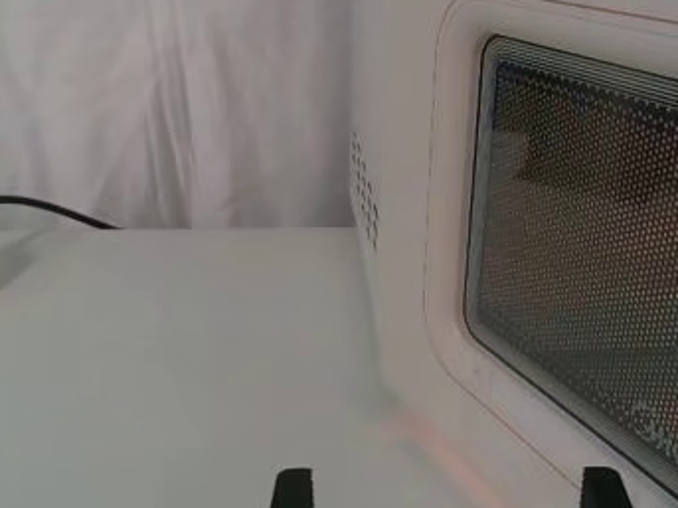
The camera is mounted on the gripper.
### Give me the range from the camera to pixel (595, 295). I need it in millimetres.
244 millimeters.

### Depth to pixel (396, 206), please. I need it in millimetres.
347 millimeters.

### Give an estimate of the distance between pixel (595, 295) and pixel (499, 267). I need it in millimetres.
53 millimeters.

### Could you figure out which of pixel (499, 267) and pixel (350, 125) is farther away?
Pixel (350, 125).

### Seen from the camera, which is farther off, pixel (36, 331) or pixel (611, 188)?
Pixel (36, 331).

